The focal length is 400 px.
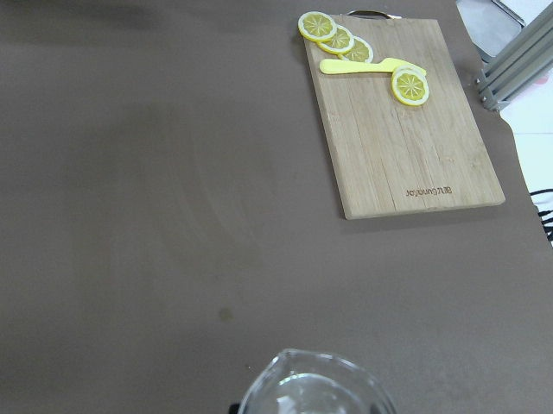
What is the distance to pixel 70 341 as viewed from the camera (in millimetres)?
395

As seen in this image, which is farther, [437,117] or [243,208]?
[437,117]

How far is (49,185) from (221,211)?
192 mm

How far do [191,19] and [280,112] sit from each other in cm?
19.1

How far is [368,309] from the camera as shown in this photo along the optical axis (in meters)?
0.474

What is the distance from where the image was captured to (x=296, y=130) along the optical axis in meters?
0.544

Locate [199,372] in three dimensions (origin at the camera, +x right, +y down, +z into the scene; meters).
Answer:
(-0.080, 0.171, 0.410)

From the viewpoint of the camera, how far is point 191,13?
0.578m

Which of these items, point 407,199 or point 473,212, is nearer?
point 407,199

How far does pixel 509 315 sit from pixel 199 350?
0.391 meters

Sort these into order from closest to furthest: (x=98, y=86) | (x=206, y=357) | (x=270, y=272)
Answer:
1. (x=206, y=357)
2. (x=270, y=272)
3. (x=98, y=86)

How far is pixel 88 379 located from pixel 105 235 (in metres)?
0.147

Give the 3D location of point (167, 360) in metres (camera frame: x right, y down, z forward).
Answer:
(-0.112, 0.157, 0.407)

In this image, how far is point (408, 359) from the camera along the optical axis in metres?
0.463

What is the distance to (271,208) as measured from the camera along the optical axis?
49.4cm

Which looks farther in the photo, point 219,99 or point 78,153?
point 219,99

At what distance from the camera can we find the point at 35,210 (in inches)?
17.01

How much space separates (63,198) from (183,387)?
0.242 meters

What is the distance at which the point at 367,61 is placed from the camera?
58.6cm

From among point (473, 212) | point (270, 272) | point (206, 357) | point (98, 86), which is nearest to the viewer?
point (206, 357)

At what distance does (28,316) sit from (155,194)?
0.177 meters

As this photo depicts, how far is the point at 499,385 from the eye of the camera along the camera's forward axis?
0.475m

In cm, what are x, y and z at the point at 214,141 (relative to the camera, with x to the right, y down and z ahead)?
(-8.0, -8.2, 51.0)
